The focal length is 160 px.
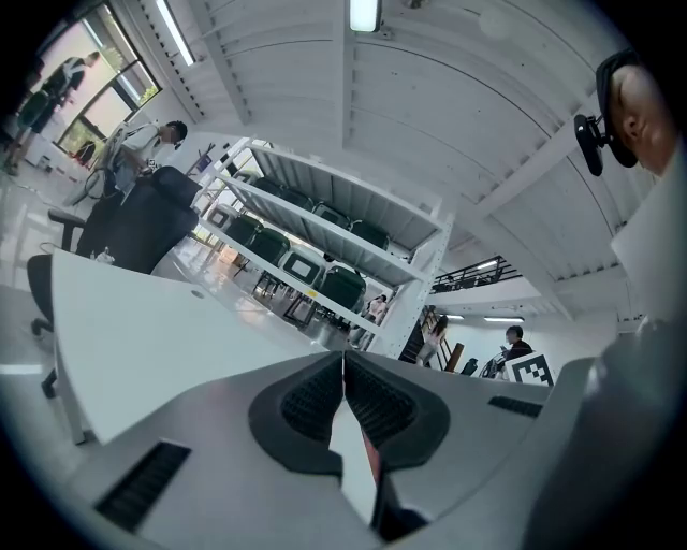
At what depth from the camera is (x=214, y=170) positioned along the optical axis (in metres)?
3.614

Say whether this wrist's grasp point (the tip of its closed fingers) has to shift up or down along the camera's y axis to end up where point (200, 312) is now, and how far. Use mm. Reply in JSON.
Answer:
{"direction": "down", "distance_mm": 90}

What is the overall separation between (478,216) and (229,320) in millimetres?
2647

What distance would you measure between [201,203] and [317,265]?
5723 mm

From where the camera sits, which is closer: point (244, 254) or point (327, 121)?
point (244, 254)

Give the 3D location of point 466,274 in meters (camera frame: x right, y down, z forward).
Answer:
(4.171, 0.070, 4.869)

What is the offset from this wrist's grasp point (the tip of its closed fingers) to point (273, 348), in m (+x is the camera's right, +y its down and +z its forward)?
(-0.302, 0.257, 0.485)

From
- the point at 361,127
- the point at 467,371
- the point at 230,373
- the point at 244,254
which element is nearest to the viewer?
the point at 230,373

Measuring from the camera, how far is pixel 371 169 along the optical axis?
1.903m

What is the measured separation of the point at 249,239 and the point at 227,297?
502 millimetres

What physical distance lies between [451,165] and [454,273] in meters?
4.981

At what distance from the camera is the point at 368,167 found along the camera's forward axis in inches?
75.27

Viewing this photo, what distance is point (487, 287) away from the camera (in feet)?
11.151

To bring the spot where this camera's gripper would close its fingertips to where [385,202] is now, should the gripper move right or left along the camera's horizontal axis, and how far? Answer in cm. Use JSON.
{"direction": "right", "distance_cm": 31.8}

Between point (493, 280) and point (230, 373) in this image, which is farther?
point (493, 280)

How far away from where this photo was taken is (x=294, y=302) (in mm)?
3252

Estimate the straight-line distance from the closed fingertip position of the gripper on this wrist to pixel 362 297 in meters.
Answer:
1.055

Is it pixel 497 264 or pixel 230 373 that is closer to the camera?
pixel 230 373

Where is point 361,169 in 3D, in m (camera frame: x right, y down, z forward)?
(0.205, -1.353, 1.917)

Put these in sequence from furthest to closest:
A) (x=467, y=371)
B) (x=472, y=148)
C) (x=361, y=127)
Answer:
(x=467, y=371), (x=361, y=127), (x=472, y=148)

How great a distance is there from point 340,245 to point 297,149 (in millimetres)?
1886

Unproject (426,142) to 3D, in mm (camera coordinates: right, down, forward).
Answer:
(929, -1492, 1452)

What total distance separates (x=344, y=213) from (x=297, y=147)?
1.760m

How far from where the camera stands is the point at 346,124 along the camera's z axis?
1.599 metres

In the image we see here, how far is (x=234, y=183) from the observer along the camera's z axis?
3.755ft

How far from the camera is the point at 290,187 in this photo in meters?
1.281

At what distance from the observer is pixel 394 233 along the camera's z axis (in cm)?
158.4
